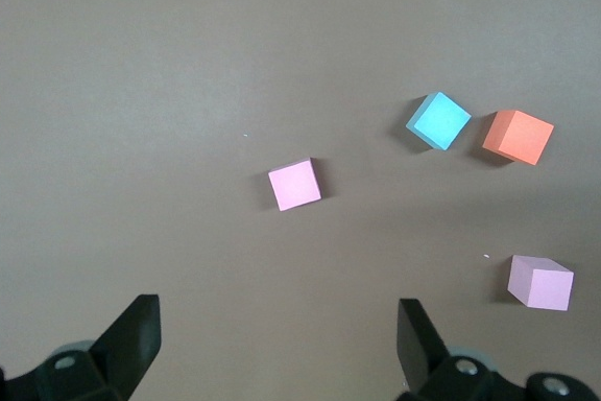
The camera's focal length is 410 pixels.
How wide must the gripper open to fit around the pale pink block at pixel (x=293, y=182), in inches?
2.4 inches.

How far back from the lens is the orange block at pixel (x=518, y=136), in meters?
0.574 meters.

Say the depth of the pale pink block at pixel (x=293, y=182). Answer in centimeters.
58.9 centimeters.

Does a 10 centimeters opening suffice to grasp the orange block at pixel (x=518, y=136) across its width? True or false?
True.

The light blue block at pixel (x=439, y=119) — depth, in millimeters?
578 millimeters.

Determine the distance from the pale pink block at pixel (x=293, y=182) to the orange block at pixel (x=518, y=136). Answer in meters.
0.327 meters.

